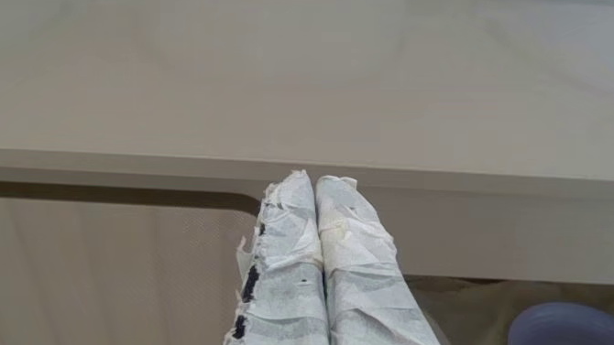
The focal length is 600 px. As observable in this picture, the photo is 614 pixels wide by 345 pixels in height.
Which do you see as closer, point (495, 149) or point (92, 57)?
point (495, 149)

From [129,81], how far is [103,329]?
0.623ft

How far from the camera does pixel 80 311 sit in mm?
428

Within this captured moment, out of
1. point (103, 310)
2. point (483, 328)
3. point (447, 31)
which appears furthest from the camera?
point (483, 328)

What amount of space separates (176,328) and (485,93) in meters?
0.285

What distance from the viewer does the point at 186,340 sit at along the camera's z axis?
453mm

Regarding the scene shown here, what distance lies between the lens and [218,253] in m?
0.394

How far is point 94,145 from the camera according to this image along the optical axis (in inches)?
13.71

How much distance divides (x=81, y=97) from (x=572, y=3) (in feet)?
1.473

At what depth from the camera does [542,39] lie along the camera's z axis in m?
0.517

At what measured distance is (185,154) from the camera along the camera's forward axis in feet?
1.145

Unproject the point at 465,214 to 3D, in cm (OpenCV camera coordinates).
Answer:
(10.2, 2.8, 39.2)

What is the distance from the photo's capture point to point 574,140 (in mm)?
403

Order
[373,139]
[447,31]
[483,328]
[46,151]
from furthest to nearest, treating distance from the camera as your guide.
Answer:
[483,328], [447,31], [373,139], [46,151]

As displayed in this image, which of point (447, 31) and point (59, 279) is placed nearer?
point (59, 279)

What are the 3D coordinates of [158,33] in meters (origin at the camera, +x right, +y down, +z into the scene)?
(-0.116, -0.107, 0.469)

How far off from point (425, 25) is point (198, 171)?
26.4cm

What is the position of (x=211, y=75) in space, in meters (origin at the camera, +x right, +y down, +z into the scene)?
(-0.068, -0.068, 0.425)

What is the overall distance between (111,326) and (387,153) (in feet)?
0.808

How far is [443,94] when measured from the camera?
43.4cm

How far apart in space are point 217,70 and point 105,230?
0.458 feet

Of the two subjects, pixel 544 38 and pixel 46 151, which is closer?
pixel 46 151

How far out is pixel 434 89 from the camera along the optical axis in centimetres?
44.0
